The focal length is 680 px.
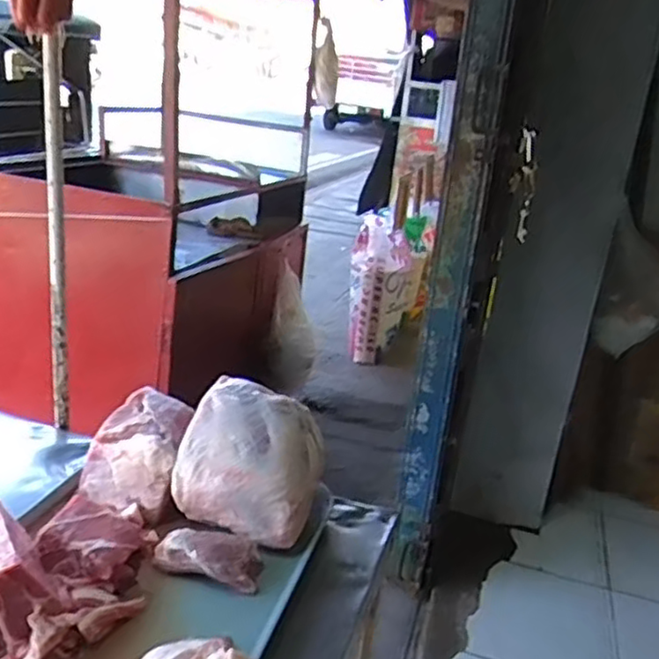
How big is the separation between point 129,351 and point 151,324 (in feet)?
0.264

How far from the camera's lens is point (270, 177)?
2.133 metres

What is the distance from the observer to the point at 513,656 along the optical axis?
5.283 feet

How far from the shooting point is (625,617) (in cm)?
185.4

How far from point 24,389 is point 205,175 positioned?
0.815 m

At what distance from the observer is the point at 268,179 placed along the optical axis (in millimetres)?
2120

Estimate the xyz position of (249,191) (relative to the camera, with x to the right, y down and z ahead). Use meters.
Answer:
(-0.243, -0.420, 2.083)

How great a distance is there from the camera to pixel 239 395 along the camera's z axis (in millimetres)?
878

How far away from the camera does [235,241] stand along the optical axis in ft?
6.771

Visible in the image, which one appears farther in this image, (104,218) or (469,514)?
(469,514)

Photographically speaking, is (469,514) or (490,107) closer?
(490,107)

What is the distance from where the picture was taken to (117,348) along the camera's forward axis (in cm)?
161.1

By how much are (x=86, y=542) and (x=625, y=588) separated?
1897 millimetres

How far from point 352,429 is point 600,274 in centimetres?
101.5

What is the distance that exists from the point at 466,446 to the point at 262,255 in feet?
2.813

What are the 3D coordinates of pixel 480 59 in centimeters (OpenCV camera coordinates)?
(27.8, -49.7, 126.0)

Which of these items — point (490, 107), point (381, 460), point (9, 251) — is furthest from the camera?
point (381, 460)

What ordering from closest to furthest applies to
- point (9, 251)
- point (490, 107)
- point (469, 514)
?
point (490, 107), point (9, 251), point (469, 514)

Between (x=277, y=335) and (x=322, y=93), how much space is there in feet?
2.721

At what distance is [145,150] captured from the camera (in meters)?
2.166

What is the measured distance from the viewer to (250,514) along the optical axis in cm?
80.0

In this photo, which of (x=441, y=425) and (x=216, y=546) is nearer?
(x=216, y=546)

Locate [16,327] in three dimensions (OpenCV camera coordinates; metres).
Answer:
(-0.810, -0.006, 1.769)
